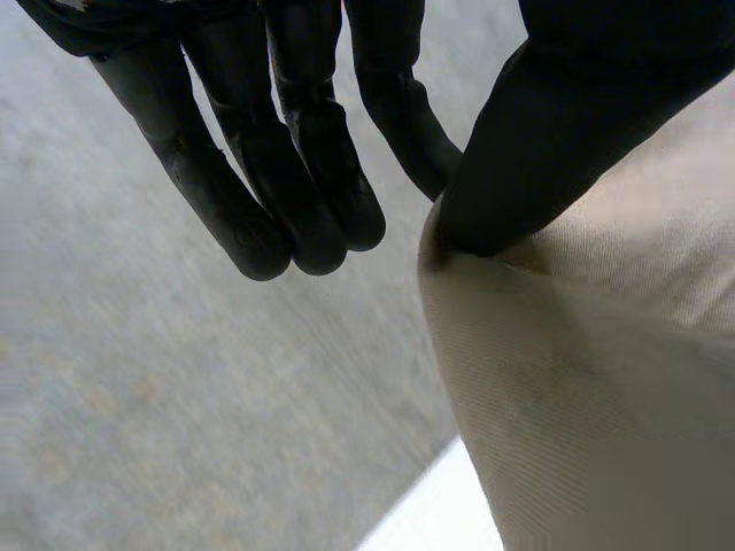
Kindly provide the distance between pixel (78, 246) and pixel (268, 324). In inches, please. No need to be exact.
12 in
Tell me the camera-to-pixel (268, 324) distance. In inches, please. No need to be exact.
28 in
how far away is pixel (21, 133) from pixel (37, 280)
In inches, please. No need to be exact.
8 in
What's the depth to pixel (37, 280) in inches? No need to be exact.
24 in
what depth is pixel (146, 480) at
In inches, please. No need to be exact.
25 in
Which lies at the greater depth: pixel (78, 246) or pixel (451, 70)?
Pixel (451, 70)
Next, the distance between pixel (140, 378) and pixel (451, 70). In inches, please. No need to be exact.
31 in
